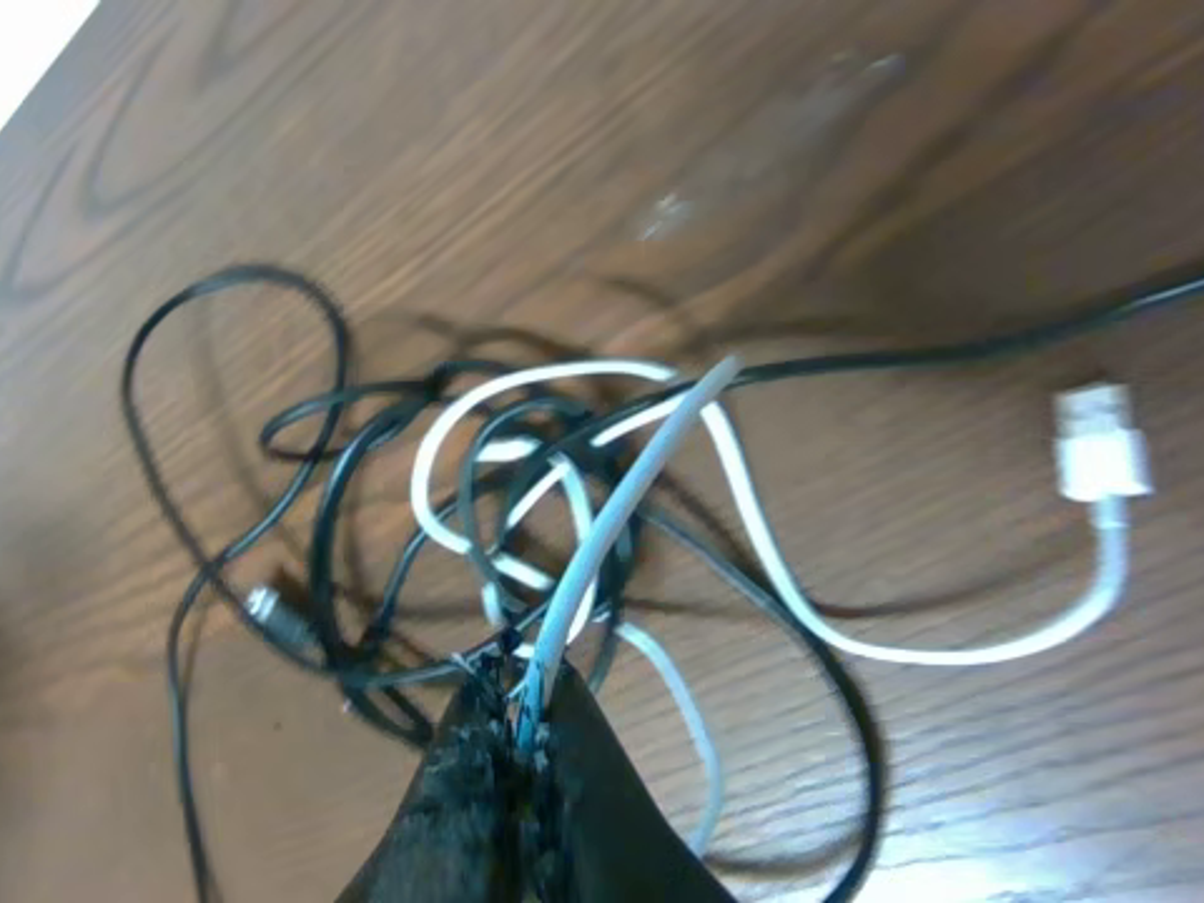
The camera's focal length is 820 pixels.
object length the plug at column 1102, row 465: 1.1 in.
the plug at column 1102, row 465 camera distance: 7.2 in.
